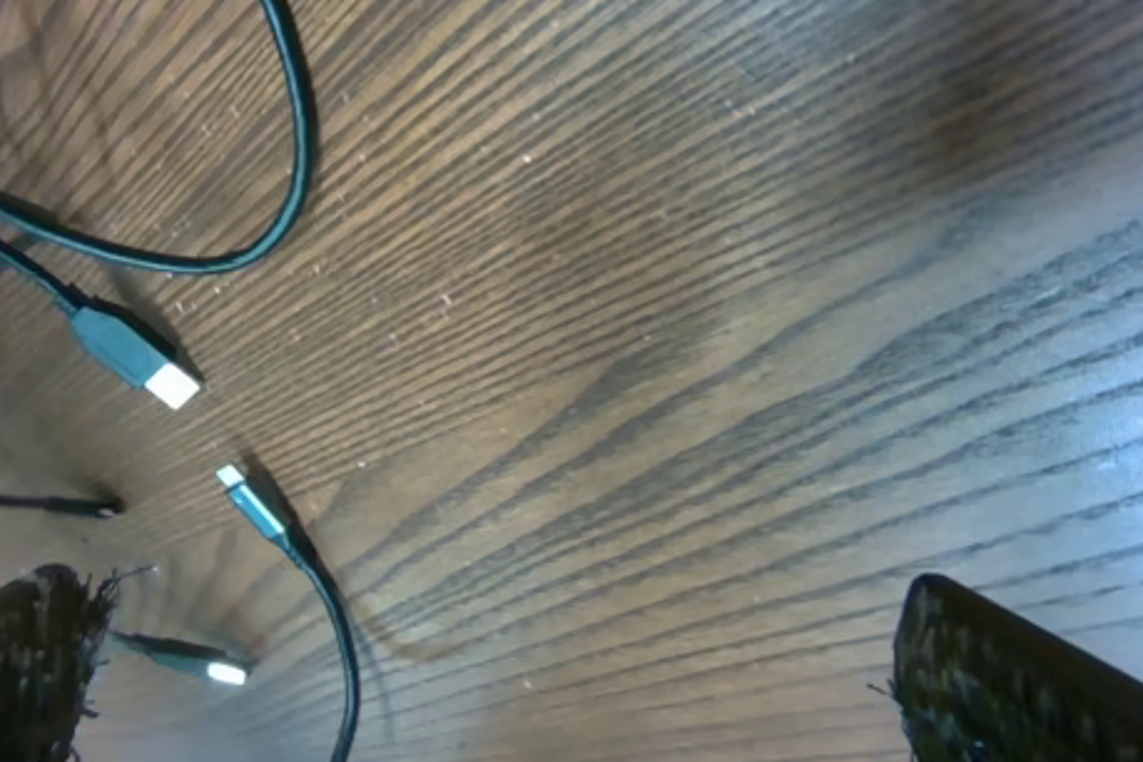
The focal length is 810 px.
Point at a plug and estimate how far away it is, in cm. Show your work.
Pixel: (120, 337)
Opposite edges: (78, 307), (189, 395)
Span in pixels = sqrt((189 - 78)^2 + (395 - 307)^2) = 142 px
Actual span ≈ 4.3 cm
Depth = focal length * actual span / span in pixels = 810 * 4.3 / 142 = 24.5 cm
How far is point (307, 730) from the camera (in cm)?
32.8
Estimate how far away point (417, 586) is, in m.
0.247
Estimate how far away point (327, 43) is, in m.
0.176
